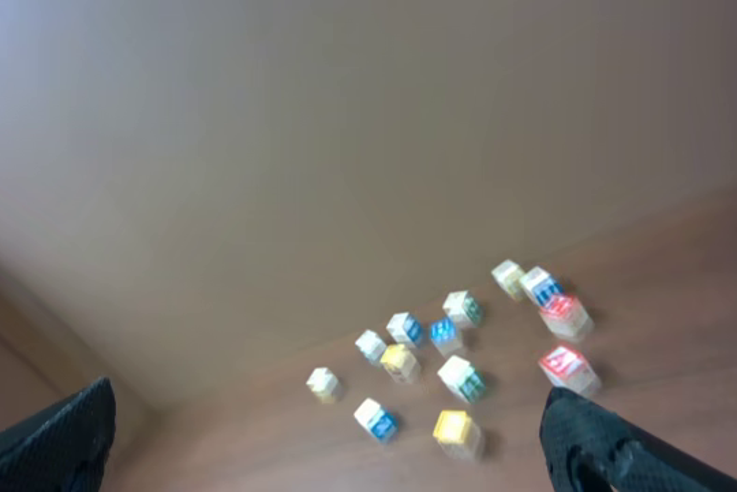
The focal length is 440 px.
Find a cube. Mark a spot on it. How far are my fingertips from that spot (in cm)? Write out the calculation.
Where the fingertips would meet: pixel (328, 407), depth ≈ 9.5 cm
Cube: pixel (565, 364), depth ≈ 40.2 cm
Forward = object depth - fingertip depth = 40.2 - 9.5 = 30.7 cm
Right of the fingertips ≈ 21.7 cm
Down from the fingertips ≈ 7.4 cm
Distance = √(forward² + right² + down²) = √(30.7² + 21.7² + 7.4²) = 38.3 cm
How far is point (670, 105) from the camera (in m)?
0.463
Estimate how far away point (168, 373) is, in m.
0.994
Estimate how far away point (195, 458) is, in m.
0.763
